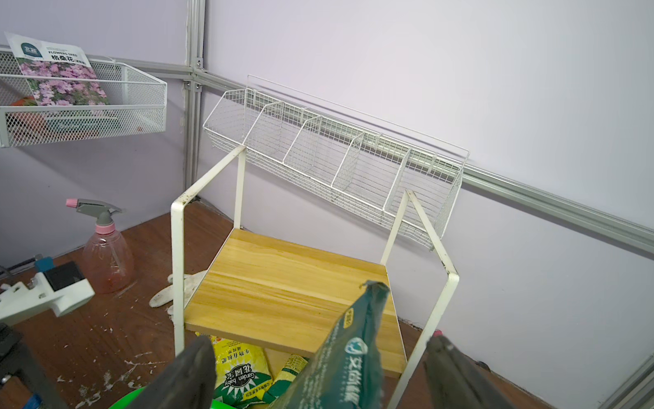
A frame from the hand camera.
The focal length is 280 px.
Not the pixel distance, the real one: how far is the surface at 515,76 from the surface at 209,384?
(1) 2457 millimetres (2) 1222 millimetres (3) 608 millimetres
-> 3
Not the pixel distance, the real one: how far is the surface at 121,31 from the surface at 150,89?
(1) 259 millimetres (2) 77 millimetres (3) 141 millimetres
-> 3
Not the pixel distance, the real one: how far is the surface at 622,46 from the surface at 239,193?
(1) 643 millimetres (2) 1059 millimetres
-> 1
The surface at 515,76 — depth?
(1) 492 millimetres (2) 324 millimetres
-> 1
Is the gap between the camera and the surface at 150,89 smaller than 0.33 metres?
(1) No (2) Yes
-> 1
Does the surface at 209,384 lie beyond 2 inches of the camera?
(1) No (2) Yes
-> 2
